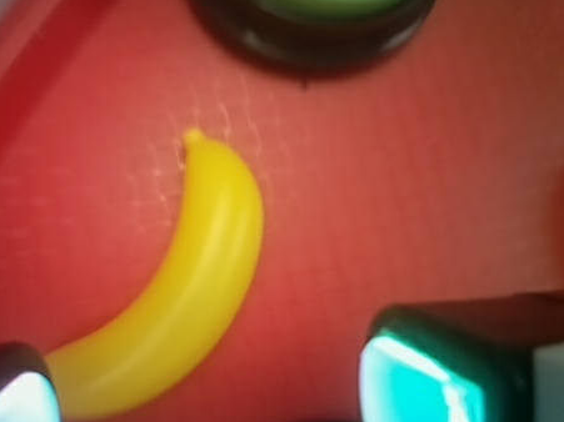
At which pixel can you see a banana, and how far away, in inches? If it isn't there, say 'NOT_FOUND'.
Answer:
(x=183, y=291), 4.0 in
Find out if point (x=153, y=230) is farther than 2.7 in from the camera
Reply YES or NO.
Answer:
YES
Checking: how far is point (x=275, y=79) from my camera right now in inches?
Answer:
The depth is 5.2 in.
